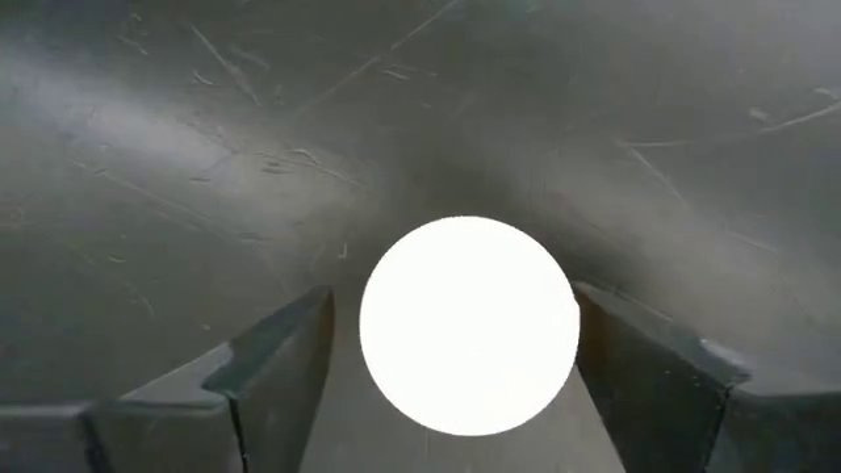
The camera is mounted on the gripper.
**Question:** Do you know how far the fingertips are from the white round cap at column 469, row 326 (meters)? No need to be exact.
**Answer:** Approximately 0.02 meters.

